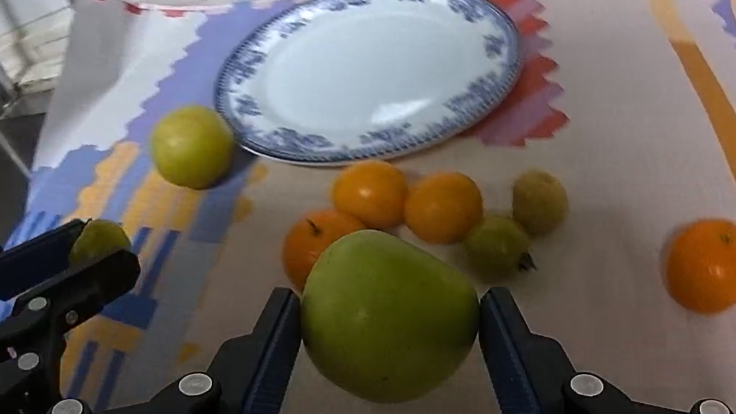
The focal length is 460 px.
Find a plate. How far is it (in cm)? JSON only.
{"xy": [389, 68], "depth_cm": 30.9}
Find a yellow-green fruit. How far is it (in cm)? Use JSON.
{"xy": [192, 145], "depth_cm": 23.6}
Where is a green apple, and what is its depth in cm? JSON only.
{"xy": [389, 318], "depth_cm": 9.7}
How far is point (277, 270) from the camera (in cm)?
21.4
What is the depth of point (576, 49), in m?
0.296
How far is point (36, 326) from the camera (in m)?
0.094
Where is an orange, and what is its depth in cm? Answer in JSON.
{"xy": [709, 261], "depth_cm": 14.5}
